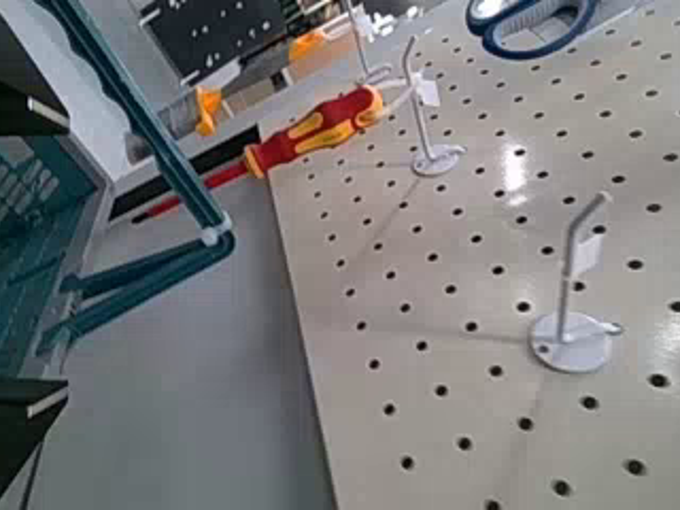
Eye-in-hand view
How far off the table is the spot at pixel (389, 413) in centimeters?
about 2.4 centimeters

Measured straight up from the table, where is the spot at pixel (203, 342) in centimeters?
about 0.0 centimeters

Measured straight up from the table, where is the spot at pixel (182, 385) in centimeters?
about 0.0 centimeters

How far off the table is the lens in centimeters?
about 26.3 centimeters

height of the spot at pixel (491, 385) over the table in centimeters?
about 2.7 centimeters

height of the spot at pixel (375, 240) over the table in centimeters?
about 2.8 centimeters

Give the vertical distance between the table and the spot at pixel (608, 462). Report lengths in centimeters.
about 2.6 centimeters

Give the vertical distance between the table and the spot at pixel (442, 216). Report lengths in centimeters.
about 2.7 centimeters

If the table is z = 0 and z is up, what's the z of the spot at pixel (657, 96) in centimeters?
about 2.7 centimeters

